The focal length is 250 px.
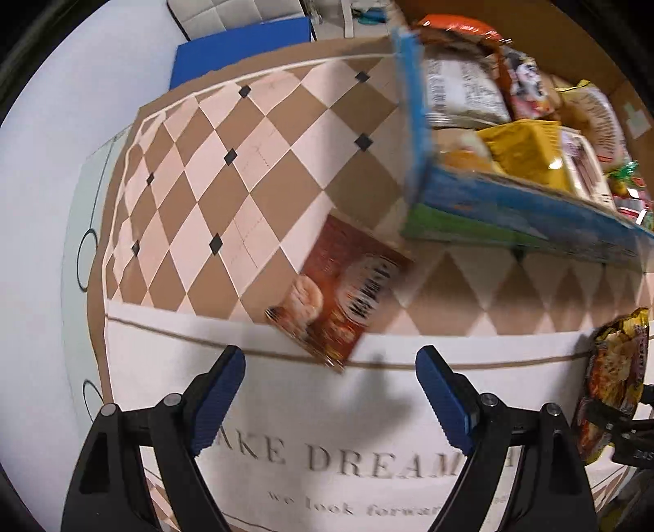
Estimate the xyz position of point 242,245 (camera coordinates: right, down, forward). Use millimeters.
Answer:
(-67, -24, 184)

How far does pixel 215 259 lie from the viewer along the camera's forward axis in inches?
7.41

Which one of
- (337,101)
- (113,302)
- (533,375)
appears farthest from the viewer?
(113,302)

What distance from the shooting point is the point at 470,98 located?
130 mm

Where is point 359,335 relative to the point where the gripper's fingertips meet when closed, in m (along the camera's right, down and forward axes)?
(0.020, 0.004, 0.034)

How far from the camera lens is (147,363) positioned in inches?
7.79

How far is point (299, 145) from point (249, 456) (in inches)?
10.47

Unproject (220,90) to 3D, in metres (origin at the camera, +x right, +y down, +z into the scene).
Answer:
(-0.123, -0.209, 0.204)

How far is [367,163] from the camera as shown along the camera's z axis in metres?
0.17

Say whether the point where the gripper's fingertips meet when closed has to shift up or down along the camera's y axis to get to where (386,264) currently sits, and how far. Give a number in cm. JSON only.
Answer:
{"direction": "up", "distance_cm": 4.3}

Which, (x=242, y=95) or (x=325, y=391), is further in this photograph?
(x=242, y=95)

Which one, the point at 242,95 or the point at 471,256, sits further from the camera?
the point at 242,95

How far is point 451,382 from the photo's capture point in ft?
0.27

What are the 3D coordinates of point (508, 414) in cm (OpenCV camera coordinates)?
(6.1, 4.7, 6.0)

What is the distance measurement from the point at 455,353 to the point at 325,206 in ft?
0.45

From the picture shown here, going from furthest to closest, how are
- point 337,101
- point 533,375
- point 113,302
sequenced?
1. point 113,302
2. point 337,101
3. point 533,375

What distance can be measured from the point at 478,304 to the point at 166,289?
25.6 cm

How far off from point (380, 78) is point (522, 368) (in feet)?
0.88

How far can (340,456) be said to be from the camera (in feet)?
0.52

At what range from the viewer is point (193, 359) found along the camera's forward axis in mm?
187

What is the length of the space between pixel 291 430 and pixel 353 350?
83 millimetres

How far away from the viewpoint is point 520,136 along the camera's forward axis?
0.11 meters

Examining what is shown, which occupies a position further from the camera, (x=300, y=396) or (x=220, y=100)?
(x=220, y=100)

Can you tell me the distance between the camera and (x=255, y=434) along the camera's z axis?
172mm

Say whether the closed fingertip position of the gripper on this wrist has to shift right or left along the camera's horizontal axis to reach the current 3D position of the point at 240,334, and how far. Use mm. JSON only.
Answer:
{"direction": "left", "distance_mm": 68}

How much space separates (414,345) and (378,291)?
0.04 metres

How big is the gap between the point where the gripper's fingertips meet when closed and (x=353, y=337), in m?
0.04
